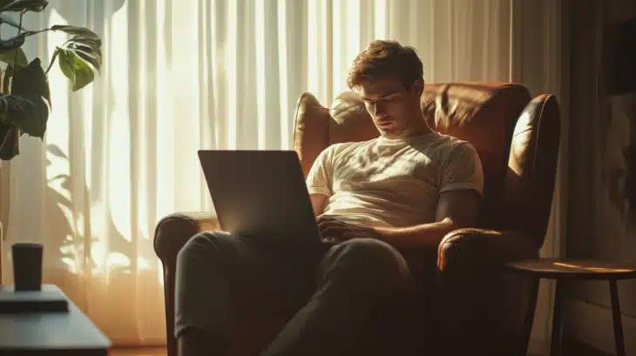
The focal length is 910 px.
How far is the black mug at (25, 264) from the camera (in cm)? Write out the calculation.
Edges: (27, 242), (27, 291)
True span ~ 10.9 cm
Span in the image = 291 - 242 = 49 px
Distance = focal length * true span / span in the image = 910 * 10.9 / 49 = 202.4 cm
